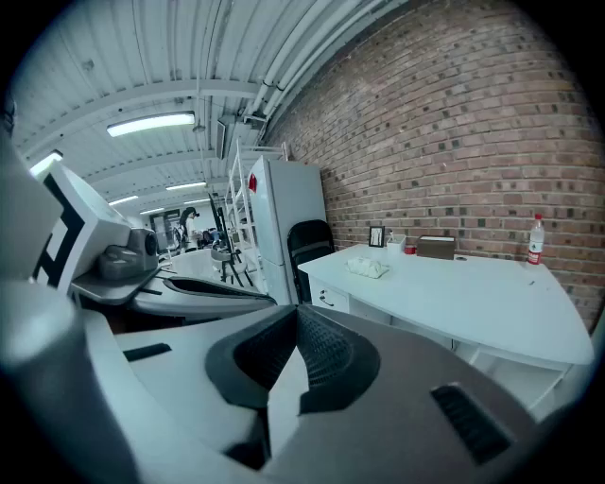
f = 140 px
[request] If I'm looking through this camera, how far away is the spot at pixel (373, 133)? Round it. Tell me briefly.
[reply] The spot at pixel (373, 133) sits 80 centimeters from the camera.
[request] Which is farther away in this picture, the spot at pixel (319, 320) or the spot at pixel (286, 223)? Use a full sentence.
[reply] Comparing how far the spot at pixel (319, 320) and the spot at pixel (286, 223) are from the camera, the farther is the spot at pixel (286, 223).
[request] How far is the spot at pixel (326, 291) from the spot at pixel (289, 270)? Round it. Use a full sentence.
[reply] The estimated distance from the spot at pixel (289, 270) to the spot at pixel (326, 291) is 44 centimeters.
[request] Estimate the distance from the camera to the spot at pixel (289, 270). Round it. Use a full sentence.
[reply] The camera sees the spot at pixel (289, 270) at a depth of 110 centimeters.
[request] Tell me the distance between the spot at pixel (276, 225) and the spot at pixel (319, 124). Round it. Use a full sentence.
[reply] The straight-line distance between the spot at pixel (276, 225) and the spot at pixel (319, 124) is 108 centimeters.
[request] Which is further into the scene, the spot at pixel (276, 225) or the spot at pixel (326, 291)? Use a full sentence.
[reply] Comparing how far the spot at pixel (276, 225) and the spot at pixel (326, 291) are from the camera, the farther is the spot at pixel (276, 225).
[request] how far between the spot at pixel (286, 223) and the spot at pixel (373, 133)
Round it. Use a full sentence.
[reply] The spot at pixel (286, 223) and the spot at pixel (373, 133) are 91 centimeters apart.
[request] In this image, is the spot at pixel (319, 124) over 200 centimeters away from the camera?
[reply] No.
